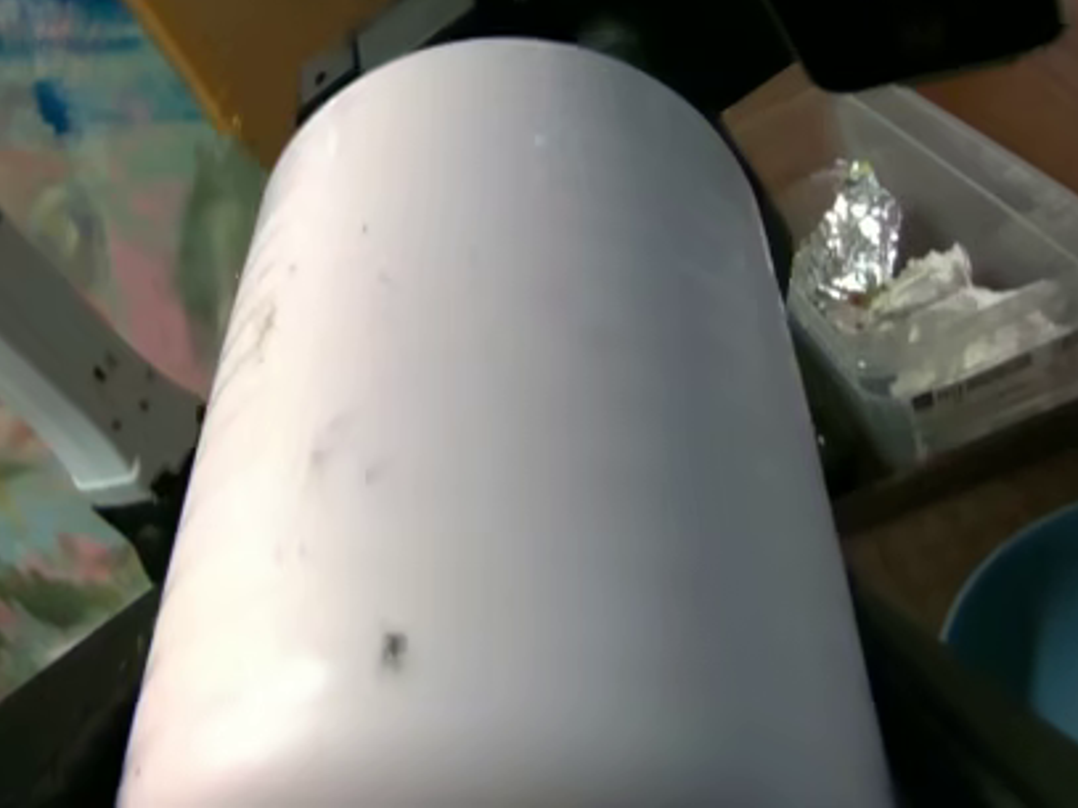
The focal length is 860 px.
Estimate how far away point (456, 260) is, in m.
0.080
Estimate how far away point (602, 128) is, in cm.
9.4
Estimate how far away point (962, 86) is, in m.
0.664
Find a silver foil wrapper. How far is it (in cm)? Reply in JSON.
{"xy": [848, 252], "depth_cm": 54.5}
